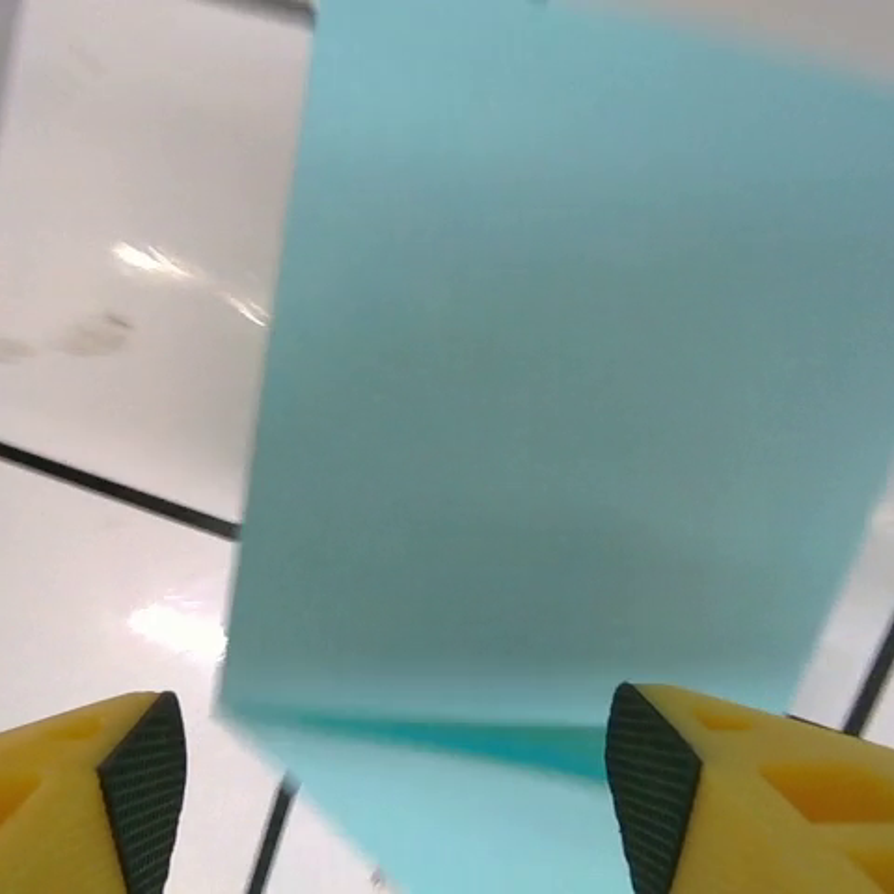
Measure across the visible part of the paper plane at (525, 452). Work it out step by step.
True size ~ 11.7 cm
Opposite edges: (259, 414), (875, 503)
Size in the image = sqrt((875 - 259)**2 + (503 - 414)**2) = 622 px
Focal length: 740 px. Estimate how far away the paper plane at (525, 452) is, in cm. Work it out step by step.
Distance from the camera = focal length * true size / size in the image = 740 * 11.7 / 622 = 13.9 cm
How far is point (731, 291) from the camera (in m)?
0.132
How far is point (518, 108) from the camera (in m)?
0.133
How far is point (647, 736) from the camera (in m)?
0.080
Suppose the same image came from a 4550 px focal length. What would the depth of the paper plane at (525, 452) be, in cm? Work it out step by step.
Distance from the camera = focal length * true size / size in the image = 4550 * 11.7 / 622 = 85.6 cm
